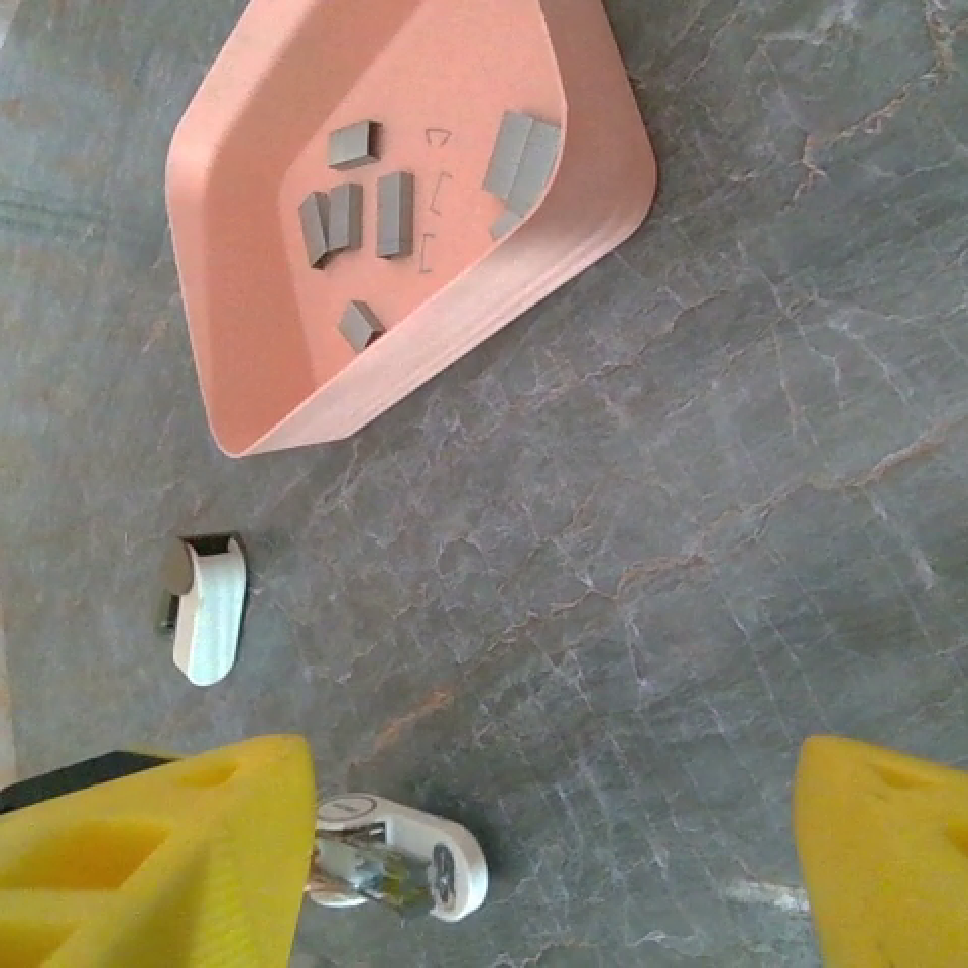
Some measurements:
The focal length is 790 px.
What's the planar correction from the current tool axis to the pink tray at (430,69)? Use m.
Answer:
0.040 metres left; 0.080 metres up
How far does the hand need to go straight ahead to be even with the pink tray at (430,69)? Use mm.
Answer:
219 millimetres
